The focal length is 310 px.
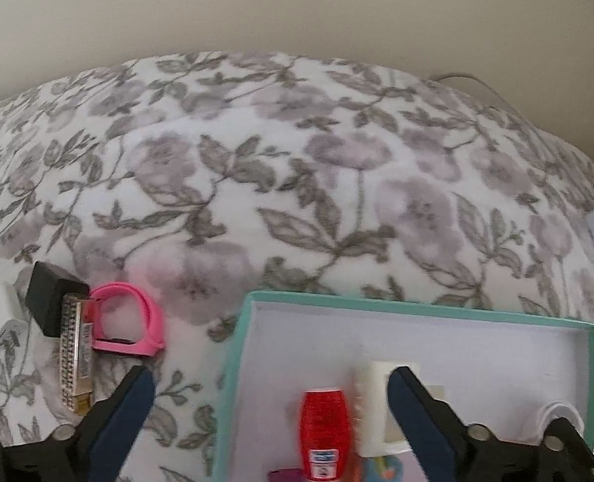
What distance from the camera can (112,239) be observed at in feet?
0.637

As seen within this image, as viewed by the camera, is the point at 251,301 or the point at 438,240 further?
the point at 438,240

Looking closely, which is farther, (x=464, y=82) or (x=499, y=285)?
(x=464, y=82)

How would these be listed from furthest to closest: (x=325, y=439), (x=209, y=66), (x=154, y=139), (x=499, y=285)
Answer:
(x=209, y=66) → (x=154, y=139) → (x=499, y=285) → (x=325, y=439)

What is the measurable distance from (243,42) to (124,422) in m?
0.402

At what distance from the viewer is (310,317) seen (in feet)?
0.583

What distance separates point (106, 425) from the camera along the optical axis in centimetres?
6.0

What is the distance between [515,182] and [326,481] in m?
0.300

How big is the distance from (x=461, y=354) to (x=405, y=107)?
0.761ft

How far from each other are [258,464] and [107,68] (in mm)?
493

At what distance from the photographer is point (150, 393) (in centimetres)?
9.1

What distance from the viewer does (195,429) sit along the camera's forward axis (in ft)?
0.487

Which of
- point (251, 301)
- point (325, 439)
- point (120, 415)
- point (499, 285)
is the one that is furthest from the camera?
point (499, 285)

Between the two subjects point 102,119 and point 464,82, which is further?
point 464,82

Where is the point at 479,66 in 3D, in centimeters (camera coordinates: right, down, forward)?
(23.3, -23.0, 28.8)

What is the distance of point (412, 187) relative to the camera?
0.736 feet

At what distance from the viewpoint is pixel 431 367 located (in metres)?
0.166

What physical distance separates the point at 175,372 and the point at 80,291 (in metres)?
0.085

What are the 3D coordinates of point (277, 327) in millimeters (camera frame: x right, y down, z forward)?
(-11, 51, 175)

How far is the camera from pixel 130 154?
239mm

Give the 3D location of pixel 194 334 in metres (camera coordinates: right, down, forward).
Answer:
(-0.064, 0.057, 0.175)

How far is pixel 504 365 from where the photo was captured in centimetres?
16.6

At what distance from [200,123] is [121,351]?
203 millimetres
